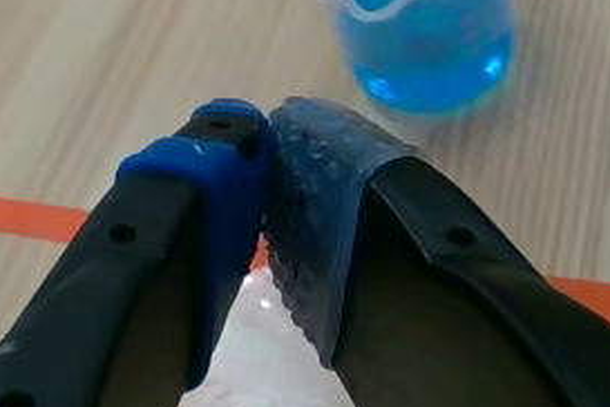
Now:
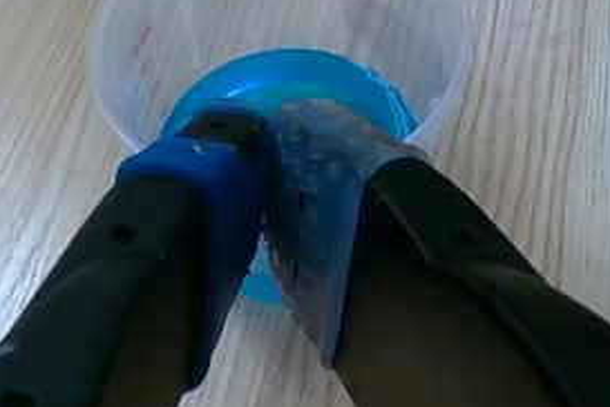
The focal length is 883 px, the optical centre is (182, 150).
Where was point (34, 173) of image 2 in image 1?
[255, 62]
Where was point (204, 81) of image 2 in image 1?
out of view
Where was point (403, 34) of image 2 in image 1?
out of view
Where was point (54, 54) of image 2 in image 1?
out of view
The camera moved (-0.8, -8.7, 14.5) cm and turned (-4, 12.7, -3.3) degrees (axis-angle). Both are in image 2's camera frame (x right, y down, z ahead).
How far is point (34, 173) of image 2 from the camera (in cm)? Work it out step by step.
Match in image 1: (255, 62)
Lens distortion: small
Without the rotation = (255, 62) rotated by (4, -12.7, 3.3) degrees = (65, -3)
Parallax in y = -3 - 173 = -176 px
Pixels from centre = -3 - 150 = -153 px
Depth = (focal length * move down - pixels from centre * move ahead) / parallax = (883 * (-8.7) - (-153) * 14.5) / (-176) = (-7682.1 - (-2218.5)) / (-176) = -5463.6 / (-176) = 31.0 cm
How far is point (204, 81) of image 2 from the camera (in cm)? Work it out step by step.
Match in image 1: out of view, so can't triangulate
Estimated depth ~ 27.5 cm
